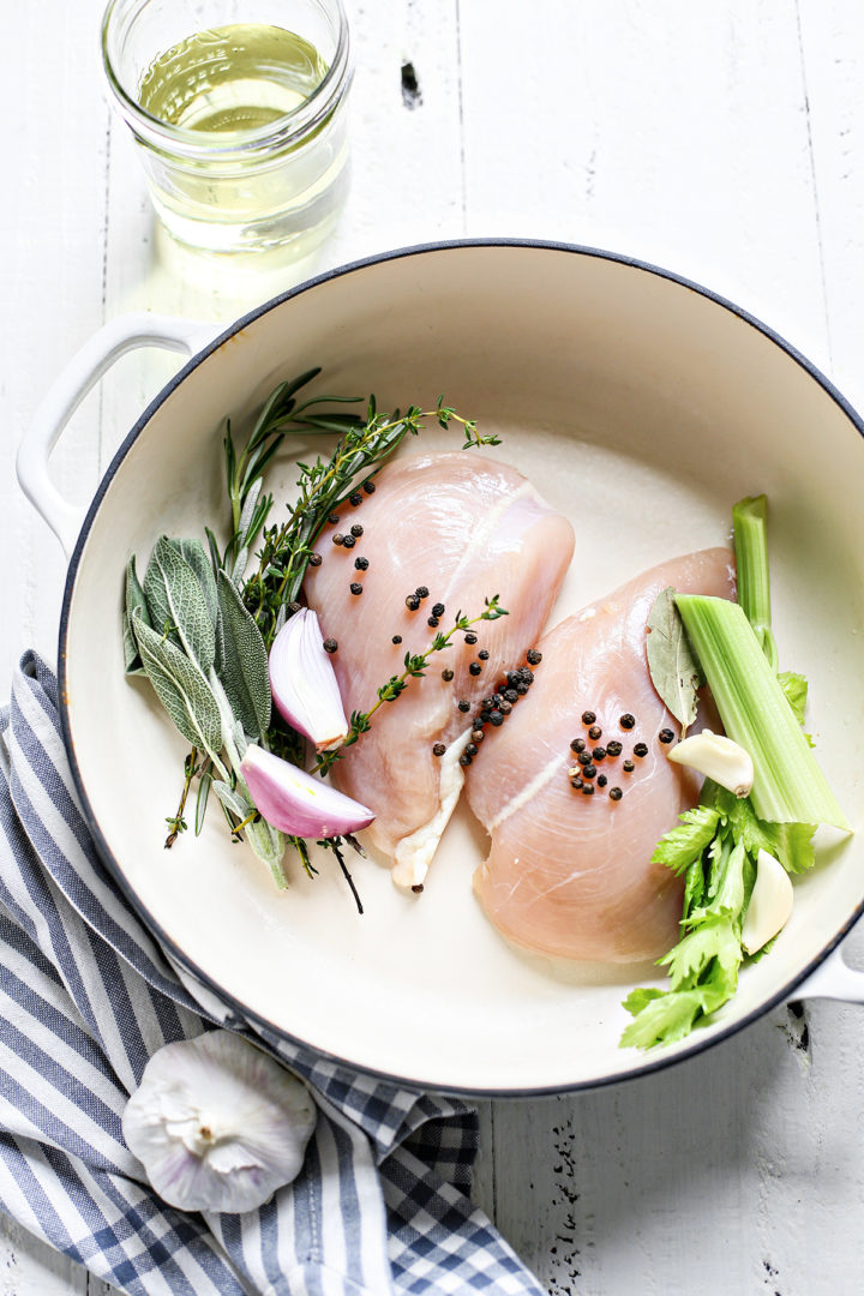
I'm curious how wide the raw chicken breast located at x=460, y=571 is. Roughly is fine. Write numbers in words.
Eight centimetres.
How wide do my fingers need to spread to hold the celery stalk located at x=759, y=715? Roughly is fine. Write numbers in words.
Two centimetres.
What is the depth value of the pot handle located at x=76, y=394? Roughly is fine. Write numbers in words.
Sixty centimetres.
